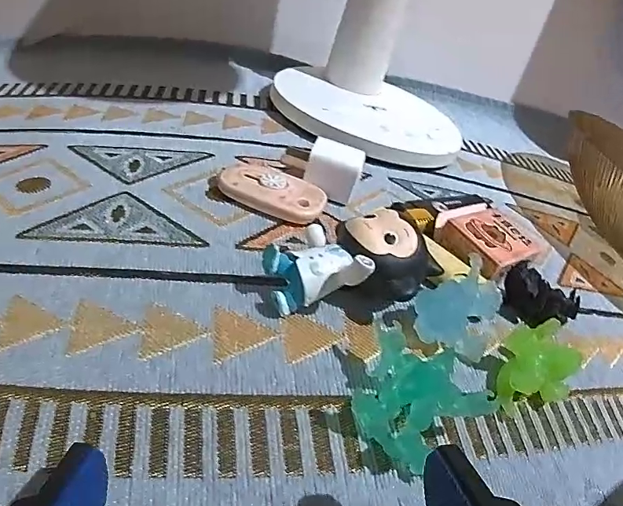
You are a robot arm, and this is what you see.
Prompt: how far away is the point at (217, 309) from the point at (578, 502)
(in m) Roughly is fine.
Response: 0.17

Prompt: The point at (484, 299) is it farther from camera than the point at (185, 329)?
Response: yes

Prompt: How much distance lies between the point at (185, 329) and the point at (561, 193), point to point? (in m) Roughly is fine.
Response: 0.38

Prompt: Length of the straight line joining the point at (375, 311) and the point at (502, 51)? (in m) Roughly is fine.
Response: 0.40

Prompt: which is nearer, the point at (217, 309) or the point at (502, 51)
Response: point at (217, 309)

